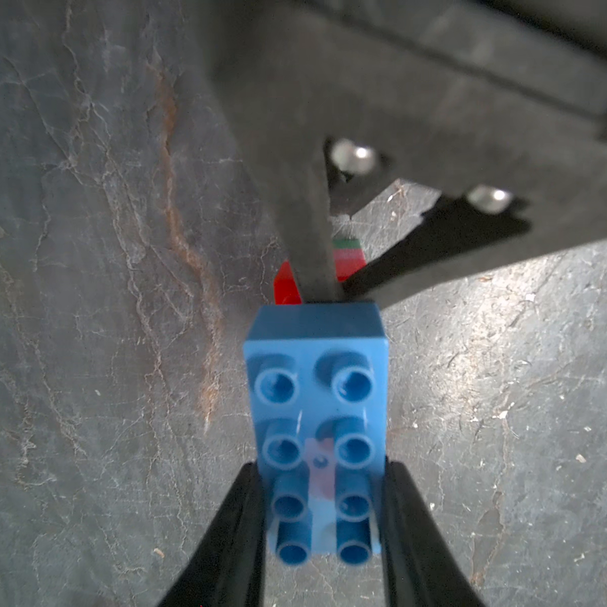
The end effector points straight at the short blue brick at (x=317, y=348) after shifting 0.1 centimeters to the left and 4.5 centimeters up.
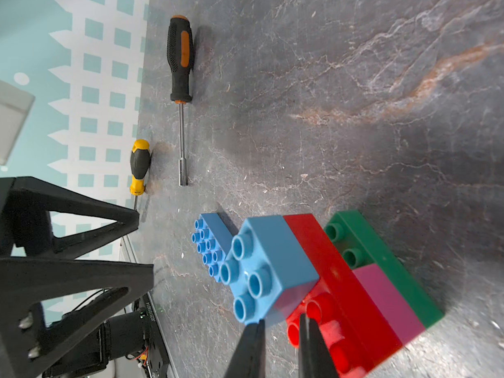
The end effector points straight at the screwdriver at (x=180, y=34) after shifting 12.4 centimeters to the left and 9.6 centimeters up.
